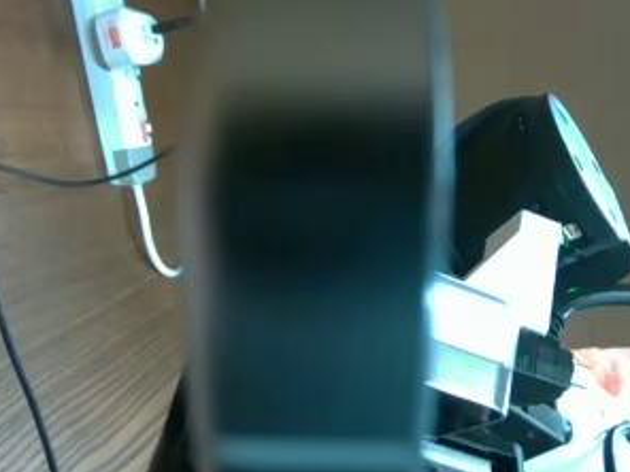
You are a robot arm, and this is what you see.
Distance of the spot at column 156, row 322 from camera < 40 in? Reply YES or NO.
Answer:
YES.
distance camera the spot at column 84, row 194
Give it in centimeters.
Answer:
Around 56.9 cm.
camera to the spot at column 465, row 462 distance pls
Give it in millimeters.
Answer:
Around 197 mm.
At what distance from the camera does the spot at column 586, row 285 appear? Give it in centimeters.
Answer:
Around 24.0 cm.
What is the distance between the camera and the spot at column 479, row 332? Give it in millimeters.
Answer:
Around 134 mm.
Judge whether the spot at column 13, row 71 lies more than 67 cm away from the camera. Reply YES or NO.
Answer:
NO.
